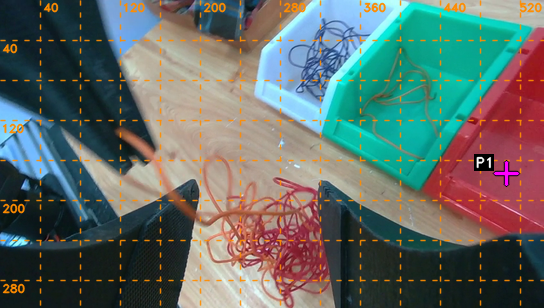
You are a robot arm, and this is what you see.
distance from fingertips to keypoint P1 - 273 millimeters.
